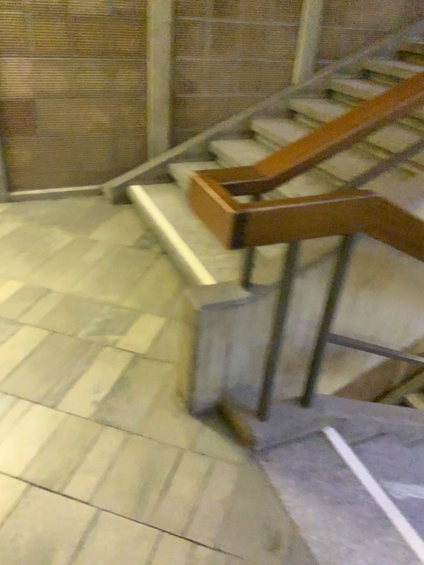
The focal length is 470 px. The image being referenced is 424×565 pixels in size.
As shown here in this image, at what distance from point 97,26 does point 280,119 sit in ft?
4.77

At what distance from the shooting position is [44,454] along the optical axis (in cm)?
162

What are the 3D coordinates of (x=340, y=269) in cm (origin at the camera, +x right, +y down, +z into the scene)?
(43, -2, 159)

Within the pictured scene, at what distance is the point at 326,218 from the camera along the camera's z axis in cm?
133

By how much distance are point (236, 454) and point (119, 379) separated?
0.58 meters

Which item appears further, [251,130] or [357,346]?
[251,130]

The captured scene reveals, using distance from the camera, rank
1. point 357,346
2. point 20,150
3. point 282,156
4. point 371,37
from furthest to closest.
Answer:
point 371,37
point 20,150
point 357,346
point 282,156

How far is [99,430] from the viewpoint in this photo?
5.66 ft

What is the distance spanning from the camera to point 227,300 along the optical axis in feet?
5.30

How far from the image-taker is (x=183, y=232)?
2871 mm

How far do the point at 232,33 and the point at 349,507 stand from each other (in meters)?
3.17

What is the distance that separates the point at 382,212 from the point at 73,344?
1.43m

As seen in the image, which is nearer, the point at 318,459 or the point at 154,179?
the point at 318,459

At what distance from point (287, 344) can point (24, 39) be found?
2.52 metres

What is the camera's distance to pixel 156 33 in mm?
3219

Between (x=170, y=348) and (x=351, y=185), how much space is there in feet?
3.41

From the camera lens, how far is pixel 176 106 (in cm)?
354

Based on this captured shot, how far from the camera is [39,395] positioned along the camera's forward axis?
1850mm

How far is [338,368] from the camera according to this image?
2.03 metres

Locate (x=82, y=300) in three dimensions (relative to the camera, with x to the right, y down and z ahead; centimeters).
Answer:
(-66, 12, 242)

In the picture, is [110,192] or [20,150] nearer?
[20,150]

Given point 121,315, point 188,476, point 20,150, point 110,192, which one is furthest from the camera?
point 110,192

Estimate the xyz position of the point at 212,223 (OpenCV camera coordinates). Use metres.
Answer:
(0.00, -0.16, 1.41)
